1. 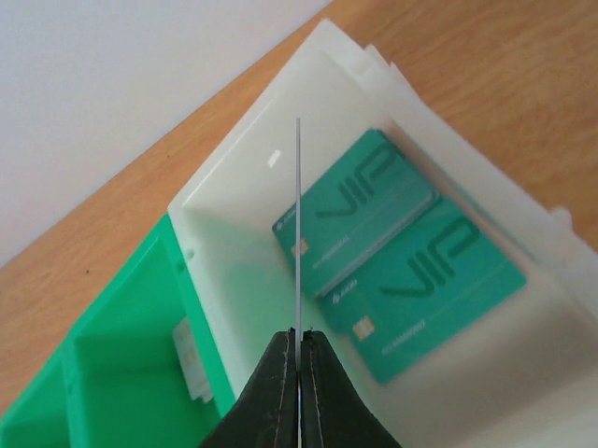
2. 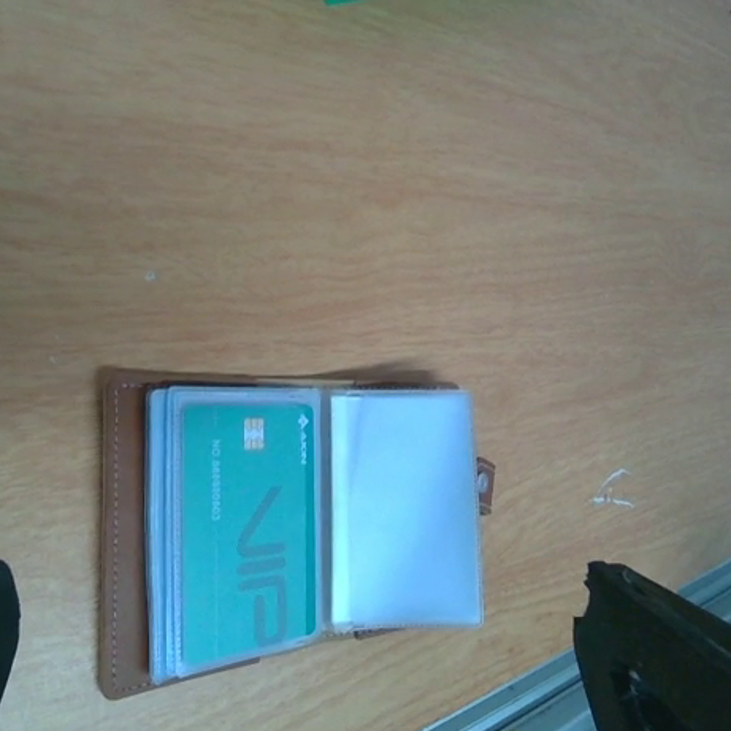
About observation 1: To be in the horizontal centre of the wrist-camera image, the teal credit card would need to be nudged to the left.
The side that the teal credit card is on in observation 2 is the left.
